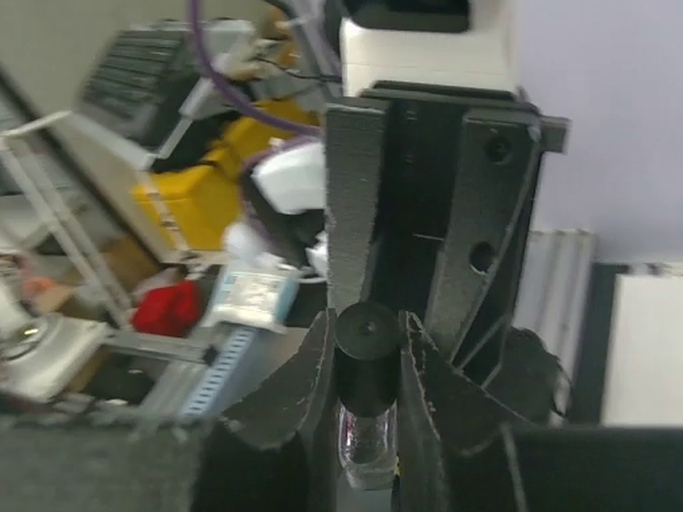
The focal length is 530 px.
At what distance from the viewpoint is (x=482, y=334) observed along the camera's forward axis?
0.586 ft

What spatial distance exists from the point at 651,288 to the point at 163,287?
2.078m

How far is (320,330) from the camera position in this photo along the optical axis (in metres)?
0.128

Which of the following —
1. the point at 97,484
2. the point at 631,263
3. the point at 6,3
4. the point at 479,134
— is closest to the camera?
the point at 97,484

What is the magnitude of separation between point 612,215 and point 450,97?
0.575m

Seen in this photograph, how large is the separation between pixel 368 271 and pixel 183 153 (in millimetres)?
2485

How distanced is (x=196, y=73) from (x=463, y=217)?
49.7cm

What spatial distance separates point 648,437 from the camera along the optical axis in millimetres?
31

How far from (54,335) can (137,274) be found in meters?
1.838

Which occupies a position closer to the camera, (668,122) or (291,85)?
(668,122)

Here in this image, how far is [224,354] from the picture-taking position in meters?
0.803

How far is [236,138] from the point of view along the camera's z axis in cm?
248.5

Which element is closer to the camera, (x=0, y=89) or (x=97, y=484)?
(x=97, y=484)

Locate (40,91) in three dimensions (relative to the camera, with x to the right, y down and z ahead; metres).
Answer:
(-1.271, -0.697, 2.301)

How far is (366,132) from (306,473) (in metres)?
0.124

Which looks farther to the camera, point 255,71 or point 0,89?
point 0,89

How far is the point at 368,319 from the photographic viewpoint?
0.384ft

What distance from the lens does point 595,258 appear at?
0.690 meters

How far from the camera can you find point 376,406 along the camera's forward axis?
12.0 cm

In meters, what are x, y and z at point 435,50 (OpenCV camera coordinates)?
(0.031, -0.069, 0.173)

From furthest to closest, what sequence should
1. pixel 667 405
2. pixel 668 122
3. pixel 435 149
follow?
pixel 668 122 > pixel 667 405 > pixel 435 149

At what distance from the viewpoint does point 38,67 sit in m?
2.264

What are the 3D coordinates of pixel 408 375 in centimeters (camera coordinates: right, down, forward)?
(1.3, 2.3, 9.7)
